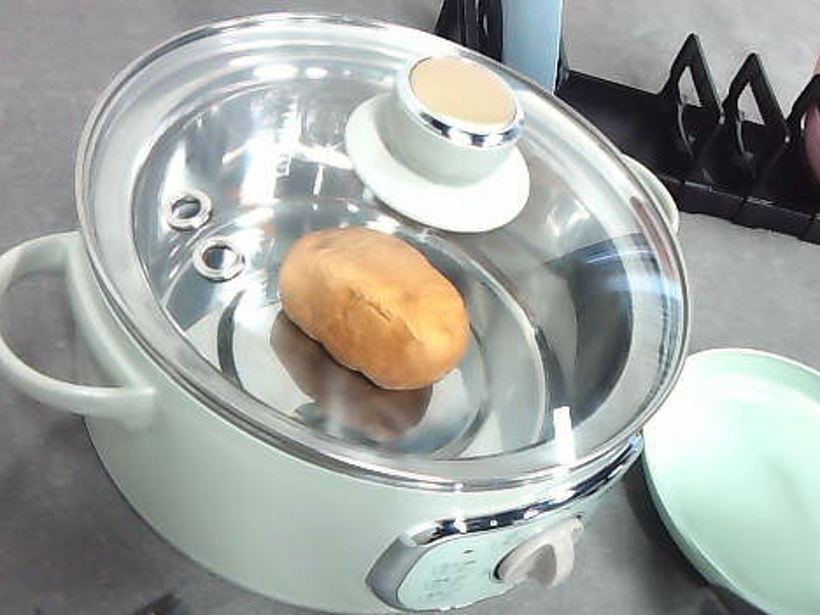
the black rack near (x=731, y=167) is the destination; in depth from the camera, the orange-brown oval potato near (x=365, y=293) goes farther
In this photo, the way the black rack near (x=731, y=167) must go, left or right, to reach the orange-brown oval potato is left.
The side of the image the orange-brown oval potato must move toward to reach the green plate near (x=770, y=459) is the right.
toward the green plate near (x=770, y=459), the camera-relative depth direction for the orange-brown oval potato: farther
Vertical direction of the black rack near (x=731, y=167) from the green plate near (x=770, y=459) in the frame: up
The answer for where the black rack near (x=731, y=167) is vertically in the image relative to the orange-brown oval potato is up.
